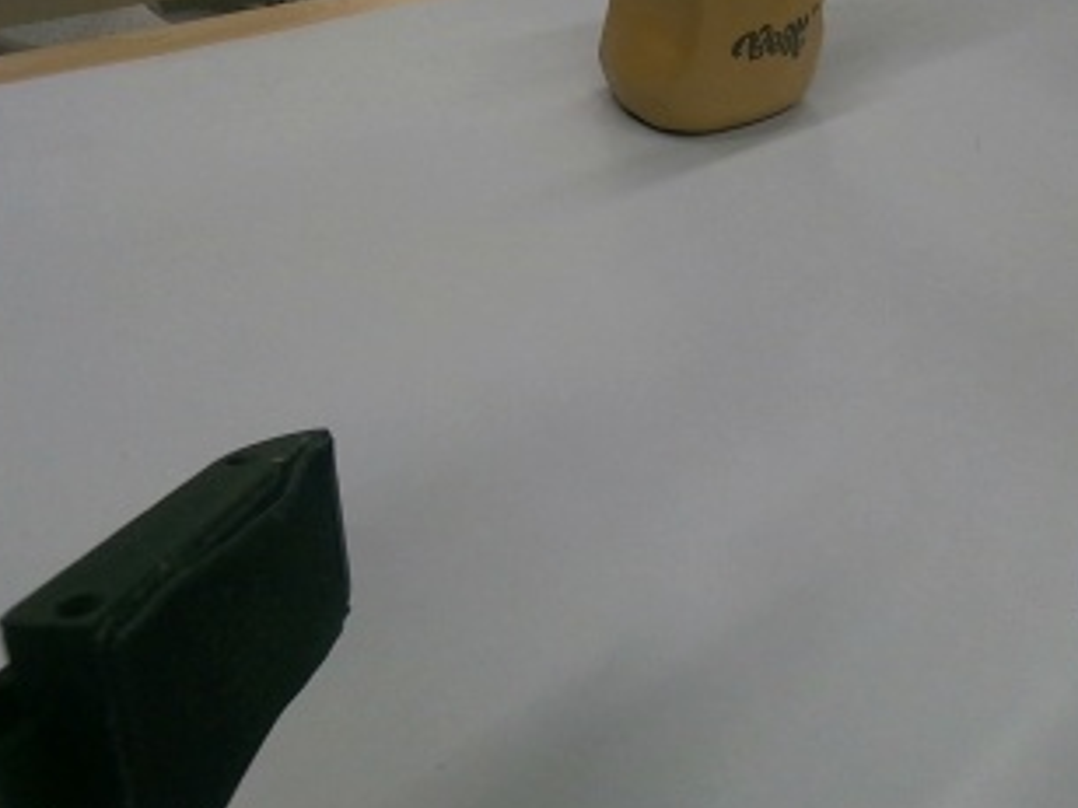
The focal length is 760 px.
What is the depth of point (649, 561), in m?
0.159
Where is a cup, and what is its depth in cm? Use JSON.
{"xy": [708, 54], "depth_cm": 26.1}
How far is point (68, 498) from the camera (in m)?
0.166
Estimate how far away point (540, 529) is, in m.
0.164
